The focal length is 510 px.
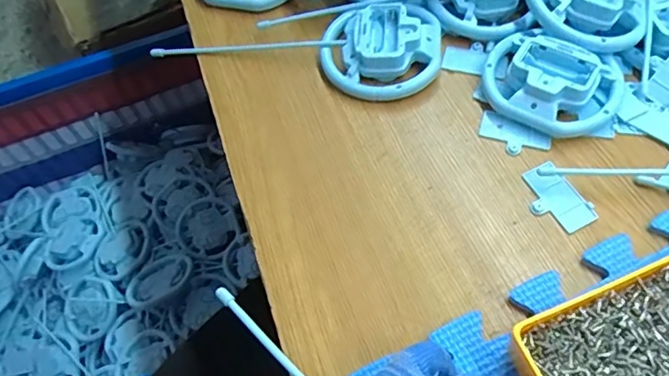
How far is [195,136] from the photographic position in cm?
112.7

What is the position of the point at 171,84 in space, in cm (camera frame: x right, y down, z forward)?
(-33.2, -21.5, 107.0)

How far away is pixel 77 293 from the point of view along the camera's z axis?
928mm

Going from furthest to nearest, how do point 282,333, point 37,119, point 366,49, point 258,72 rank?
point 37,119, point 258,72, point 366,49, point 282,333

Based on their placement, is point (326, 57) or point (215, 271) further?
point (215, 271)

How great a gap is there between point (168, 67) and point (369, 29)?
0.708 meters

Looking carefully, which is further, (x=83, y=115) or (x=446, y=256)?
(x=83, y=115)

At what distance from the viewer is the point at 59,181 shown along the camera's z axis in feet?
3.848

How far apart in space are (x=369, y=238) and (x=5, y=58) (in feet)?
5.924

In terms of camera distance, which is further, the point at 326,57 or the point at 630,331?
the point at 326,57

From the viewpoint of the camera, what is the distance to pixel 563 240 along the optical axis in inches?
12.91

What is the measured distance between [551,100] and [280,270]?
0.750 ft

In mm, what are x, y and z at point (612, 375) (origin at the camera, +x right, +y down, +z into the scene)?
(139, 94, 248)

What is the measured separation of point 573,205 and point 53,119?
3.286 feet

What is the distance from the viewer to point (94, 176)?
117.4 cm

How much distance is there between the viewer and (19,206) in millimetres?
1134

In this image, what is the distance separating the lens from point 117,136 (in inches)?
44.52

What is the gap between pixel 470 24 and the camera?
1.393ft

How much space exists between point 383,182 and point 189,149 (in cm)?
83.2

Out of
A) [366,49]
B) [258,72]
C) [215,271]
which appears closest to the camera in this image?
[366,49]

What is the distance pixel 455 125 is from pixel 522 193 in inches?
2.89

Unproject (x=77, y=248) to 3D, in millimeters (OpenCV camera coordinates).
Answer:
(-447, 103, 946)

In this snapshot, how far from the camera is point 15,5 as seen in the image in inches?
71.80
